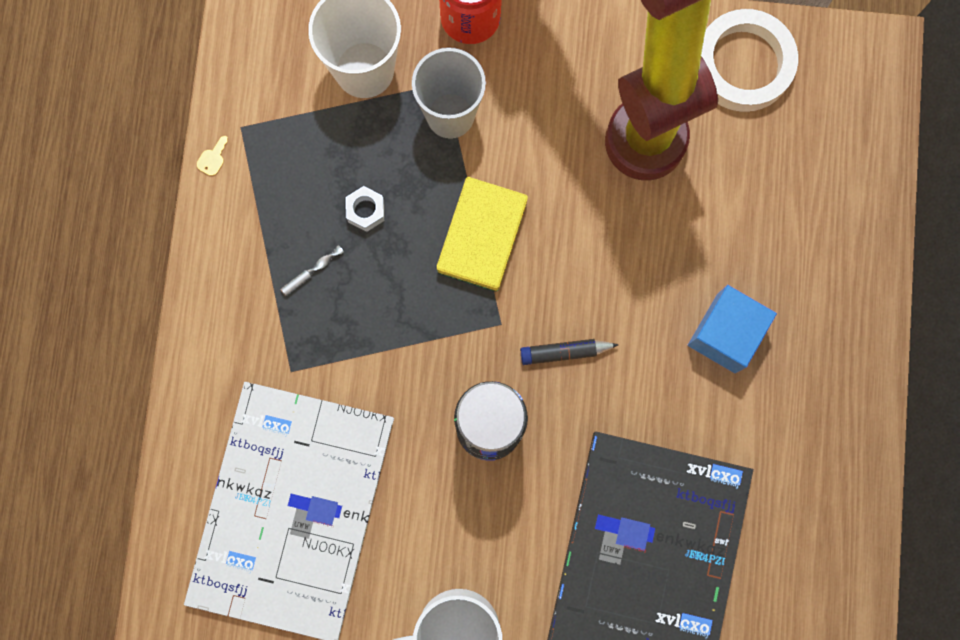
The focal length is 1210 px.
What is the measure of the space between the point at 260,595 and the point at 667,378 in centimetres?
47.4

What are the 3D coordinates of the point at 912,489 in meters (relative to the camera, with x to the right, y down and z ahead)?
(0.439, 0.172, 1.226)

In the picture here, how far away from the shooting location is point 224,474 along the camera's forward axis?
1.238 meters

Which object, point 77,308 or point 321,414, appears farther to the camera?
point 77,308

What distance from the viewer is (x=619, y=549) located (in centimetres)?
122.0

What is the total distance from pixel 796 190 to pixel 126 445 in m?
1.159

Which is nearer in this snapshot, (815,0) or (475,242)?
(475,242)

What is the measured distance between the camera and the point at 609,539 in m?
1.222

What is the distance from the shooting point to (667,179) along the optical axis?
1.304m

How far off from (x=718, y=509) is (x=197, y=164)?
2.161 feet

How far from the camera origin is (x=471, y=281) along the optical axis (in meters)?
1.268

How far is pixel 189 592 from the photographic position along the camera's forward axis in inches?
48.01

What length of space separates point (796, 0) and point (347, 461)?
3.471 ft

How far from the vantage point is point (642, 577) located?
1.216 meters

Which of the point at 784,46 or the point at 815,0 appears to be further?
the point at 815,0

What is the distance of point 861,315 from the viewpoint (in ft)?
4.205

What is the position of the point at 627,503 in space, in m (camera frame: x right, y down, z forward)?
(0.150, 0.187, 1.227)
